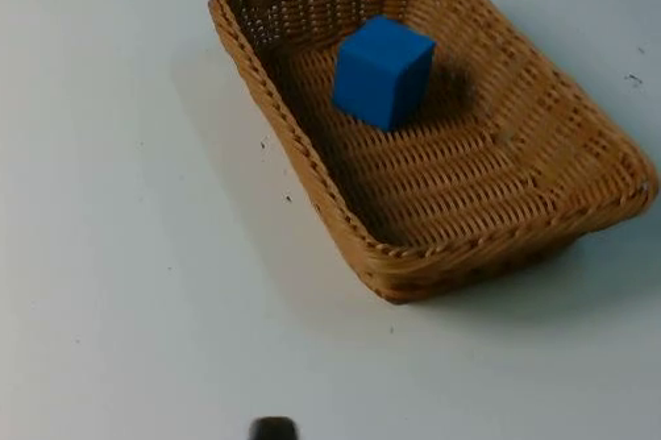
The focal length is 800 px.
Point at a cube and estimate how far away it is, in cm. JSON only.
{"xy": [383, 70], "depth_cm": 54.2}
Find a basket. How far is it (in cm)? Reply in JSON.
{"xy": [307, 160], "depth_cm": 48.0}
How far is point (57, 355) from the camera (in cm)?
46.0
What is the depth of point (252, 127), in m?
0.59
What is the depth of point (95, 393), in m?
0.44
